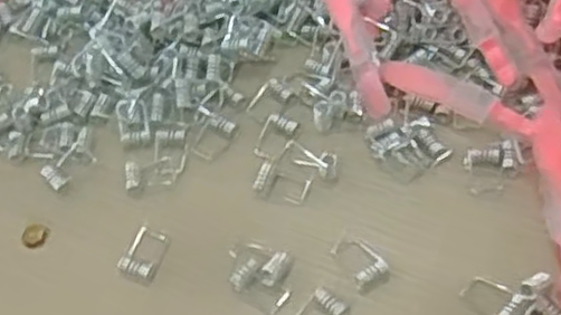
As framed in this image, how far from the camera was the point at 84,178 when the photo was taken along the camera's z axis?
1.171 feet

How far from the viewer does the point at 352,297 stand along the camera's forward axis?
32.4 centimetres

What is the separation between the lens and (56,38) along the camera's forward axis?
1.315ft

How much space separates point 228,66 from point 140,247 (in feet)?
0.329

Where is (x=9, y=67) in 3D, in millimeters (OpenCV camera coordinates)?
(-135, -45, 394)

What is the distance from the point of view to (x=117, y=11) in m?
0.397

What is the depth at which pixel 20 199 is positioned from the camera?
0.354 m

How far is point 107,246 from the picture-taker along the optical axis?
0.338 meters

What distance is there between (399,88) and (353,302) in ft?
0.349

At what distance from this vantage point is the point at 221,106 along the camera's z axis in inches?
14.82

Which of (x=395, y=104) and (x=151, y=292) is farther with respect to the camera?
(x=395, y=104)

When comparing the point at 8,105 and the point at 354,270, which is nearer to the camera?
the point at 354,270

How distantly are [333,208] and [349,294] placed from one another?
1.60 inches

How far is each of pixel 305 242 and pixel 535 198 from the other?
0.098 meters

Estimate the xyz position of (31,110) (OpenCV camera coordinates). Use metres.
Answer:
(-0.116, -0.022, 0.371)

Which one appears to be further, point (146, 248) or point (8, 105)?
point (8, 105)

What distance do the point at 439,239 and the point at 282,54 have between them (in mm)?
122

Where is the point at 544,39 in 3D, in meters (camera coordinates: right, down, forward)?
(0.118, -0.053, 0.371)

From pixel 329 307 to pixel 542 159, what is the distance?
109mm

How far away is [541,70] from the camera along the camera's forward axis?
372 mm

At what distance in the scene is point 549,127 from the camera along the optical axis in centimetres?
34.8
